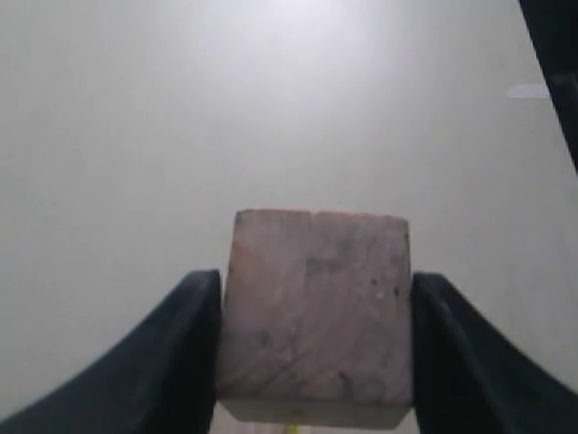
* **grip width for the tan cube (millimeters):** 34
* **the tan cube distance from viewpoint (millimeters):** 114
